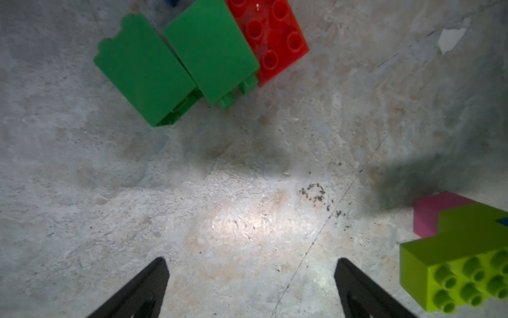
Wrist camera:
1. Horizontal position check: is the pink brick at (429, 206) right or left of the green brick at (135, 58) in the image?
right
2. If the robot picked up the green brick at (135, 58) and carried it to the pink brick at (429, 206), would that object end up farther from the camera or closer to it than where it started?
farther
3. Image-space vertical direction needed to move the green brick at (135, 58) onto the pink brick at (429, 206): up or down?
down
